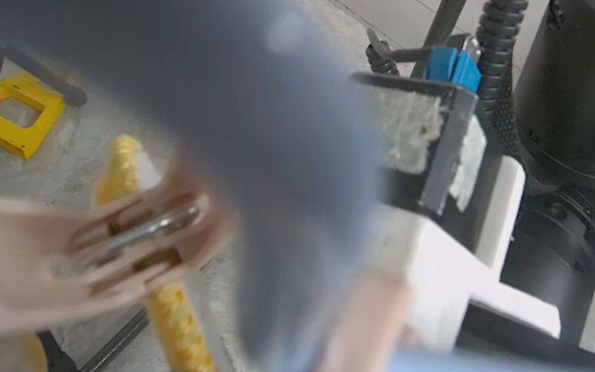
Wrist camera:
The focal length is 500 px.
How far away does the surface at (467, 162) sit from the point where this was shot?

10.5 centimetres

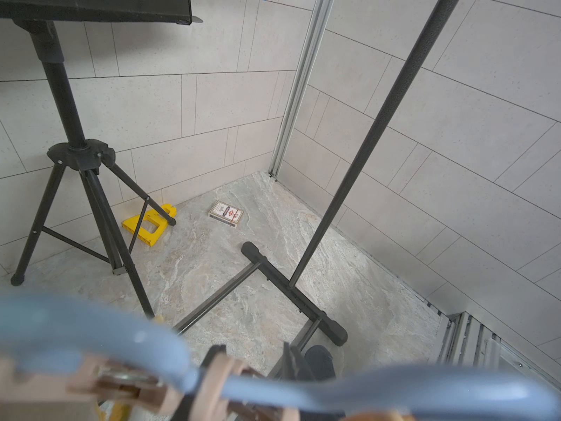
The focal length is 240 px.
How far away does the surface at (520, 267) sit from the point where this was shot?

60.9 centimetres

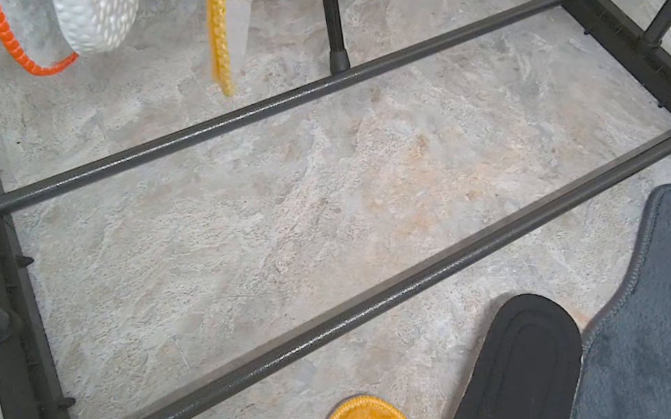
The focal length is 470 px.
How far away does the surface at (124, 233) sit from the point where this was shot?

34.0 centimetres

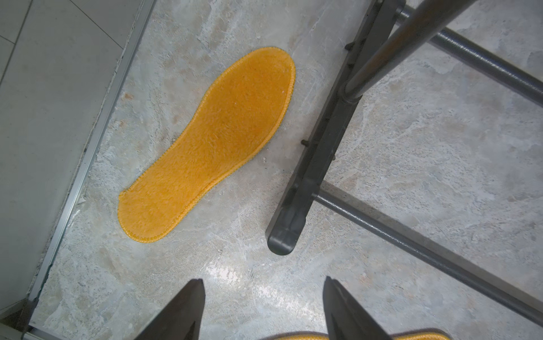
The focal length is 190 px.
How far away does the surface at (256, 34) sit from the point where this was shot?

19.8 centimetres

